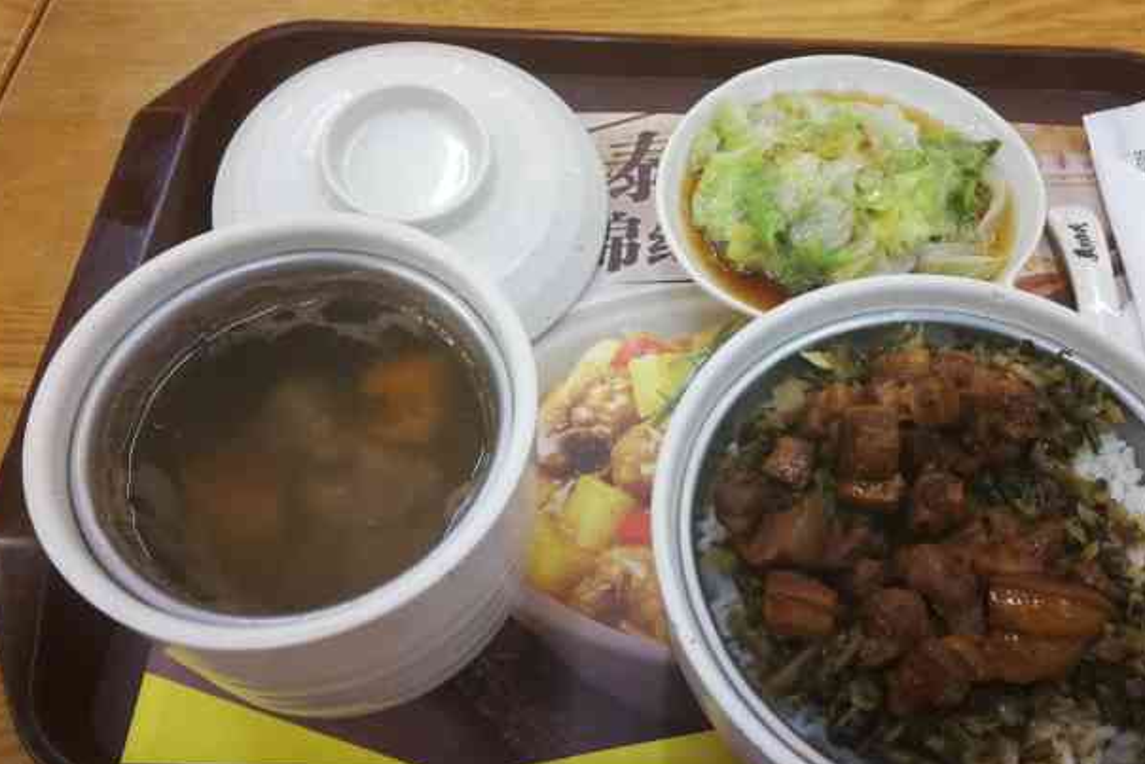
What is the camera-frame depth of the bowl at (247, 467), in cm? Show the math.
Edge pixels: (21, 467), (532, 467)
Physical span across the line of sight ≈ 15.0 cm
Span in pixels = 532 - 21 = 511 px
Focal length ≈ 1040 px
Distance from the camera = focal length · physical span / span in pixels = 1040 · 15.0 / 511 = 30.5 cm
